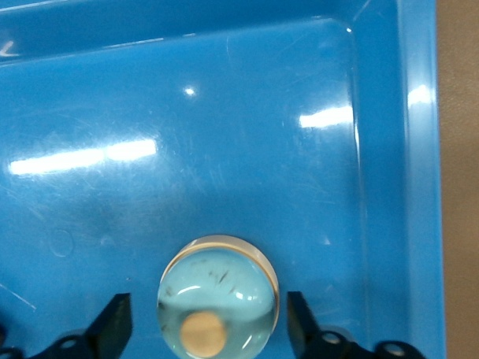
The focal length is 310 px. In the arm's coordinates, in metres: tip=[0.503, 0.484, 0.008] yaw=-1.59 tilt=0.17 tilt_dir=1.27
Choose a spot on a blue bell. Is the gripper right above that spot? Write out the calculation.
Blue bell: at (217, 311)
Going straight down, the gripper lands at: (208, 301)
Error right in the picture ≈ 0.011 m
Error up in the picture ≈ 0.009 m, after correcting for the viewing angle (in raw pixels, the point is below the landing spot)
Picture right, in the arm's axes = (cos(yaw), sin(yaw)) = (cos(-1.59), sin(-1.59)) = (-0.019, -1.000)
Picture up, in the arm's axes = (-sin(yaw), cos(yaw)) = (1.000, -0.019)
Move = error right * picture right + error up * picture up = 0.011 * (-0.019, -1.000) + 0.009 * (1.000, -0.019) = (0.009, -0.011) m
Goal = tip + move = (0.503, 0.484) + (0.009, -0.011) = (0.512, 0.473) m
Distance to move = sqrt(0.009^2 + (-0.011)^2) = 0.014 m
Lined up (within 0.02 m)? 0.014 < 0.02, so yes
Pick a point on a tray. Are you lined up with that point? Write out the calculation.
Tray: at (211, 118)
Going straight down, the gripper lands at: (208, 301)
Error right in the picture ≈ 0.001 m
Error up in the picture ≈ 0.098 m
Picture right, in the arm's axes = (cos(yaw), sin(yaw)) = (cos(-1.59), sin(-1.59)) = (-0.019, -1.000)
Picture up, in the arm's axes = (-sin(yaw), cos(yaw)) = (1.000, -0.019)
Move = error right * picture right + error up * picture up = 0.001 * (-0.019, -1.000) + 0.098 * (1.000, -0.019) = (0.098, -0.003) m
Goal = tip + move = (0.503, 0.484) + (0.098, -0.003) = (0.601, 0.481) m
Distance to move = sqrt(0.098^2 + (-0.003)^2) = 0.098 m
Lined up (within 0.02 m)? 0.098 >= 0.02, so no
